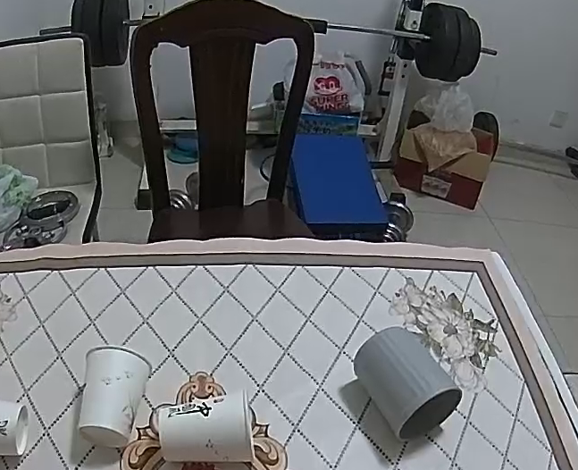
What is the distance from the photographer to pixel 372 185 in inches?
77.12

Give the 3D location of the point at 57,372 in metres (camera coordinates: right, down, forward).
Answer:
(-0.273, 0.151, 0.593)

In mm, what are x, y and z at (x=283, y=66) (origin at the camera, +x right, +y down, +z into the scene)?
(-20, -749, 2360)

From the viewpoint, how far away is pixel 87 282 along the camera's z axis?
71.5 centimetres

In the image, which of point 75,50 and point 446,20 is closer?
point 75,50

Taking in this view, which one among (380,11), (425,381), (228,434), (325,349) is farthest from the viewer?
(380,11)

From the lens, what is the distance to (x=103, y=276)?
0.728 m

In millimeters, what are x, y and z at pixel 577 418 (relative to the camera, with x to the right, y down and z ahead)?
(374, 215, 610)

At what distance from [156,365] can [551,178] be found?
8.852 ft

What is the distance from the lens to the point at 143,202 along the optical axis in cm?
209.7

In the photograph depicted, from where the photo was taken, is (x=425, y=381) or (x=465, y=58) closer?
(x=425, y=381)

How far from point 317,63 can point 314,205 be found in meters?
0.697

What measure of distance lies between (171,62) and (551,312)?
184.3 centimetres

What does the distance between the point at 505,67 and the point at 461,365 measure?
2269 mm

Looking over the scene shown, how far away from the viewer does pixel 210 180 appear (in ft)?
4.598

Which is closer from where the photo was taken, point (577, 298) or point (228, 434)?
point (228, 434)

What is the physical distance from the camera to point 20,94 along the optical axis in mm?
1327

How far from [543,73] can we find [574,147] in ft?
1.812

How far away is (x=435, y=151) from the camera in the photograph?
2.215m

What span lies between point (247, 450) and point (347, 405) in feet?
0.499

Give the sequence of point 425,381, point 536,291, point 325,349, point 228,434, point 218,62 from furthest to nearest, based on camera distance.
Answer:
point 536,291 > point 218,62 > point 325,349 > point 425,381 > point 228,434

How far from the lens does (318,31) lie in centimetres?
198.9

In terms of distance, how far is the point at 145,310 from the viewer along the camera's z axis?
684mm
